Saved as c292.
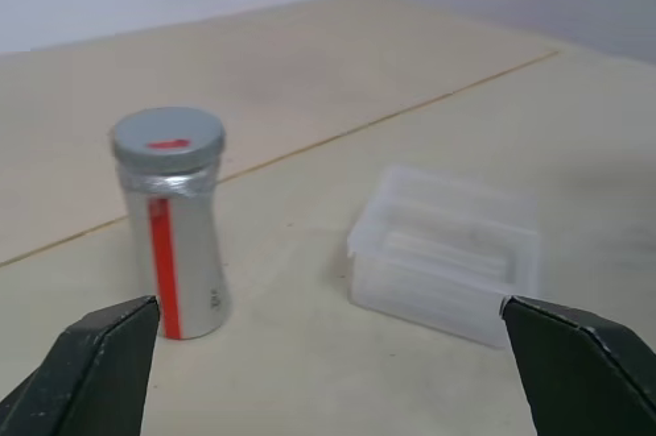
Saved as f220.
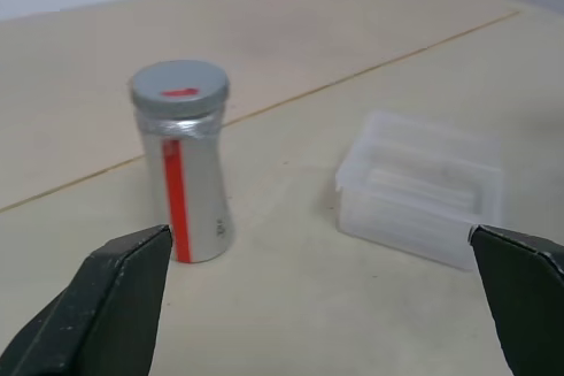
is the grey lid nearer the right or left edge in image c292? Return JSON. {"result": "left"}
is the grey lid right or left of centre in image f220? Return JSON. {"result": "left"}
